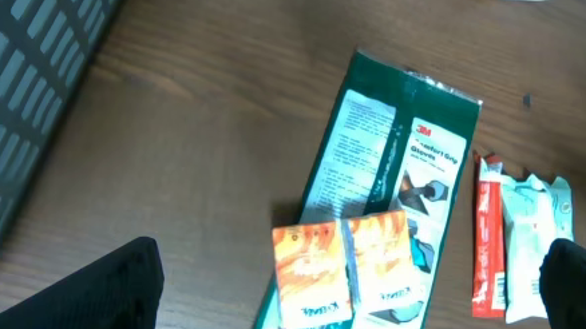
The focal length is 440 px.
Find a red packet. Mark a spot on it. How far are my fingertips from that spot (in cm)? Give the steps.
Where the fingertips would meet: pixel (344, 263), depth ~ 9.5 cm
Red packet: pixel (489, 270), depth ~ 39.9 cm
Ahead = object depth - fingertip depth = 39.9 - 9.5 = 30.4 cm
Right of the fingertips ~ 13.0 cm
Down from the fingertips ~ 11.5 cm
Total distance = sqrt(ahead**2 + right**2 + down**2) = sqrt(30.4**2 + 13.0**2 + 11.5**2) = 35.0 cm
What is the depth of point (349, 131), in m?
0.405
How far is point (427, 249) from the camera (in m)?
0.389
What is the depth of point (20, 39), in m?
0.232
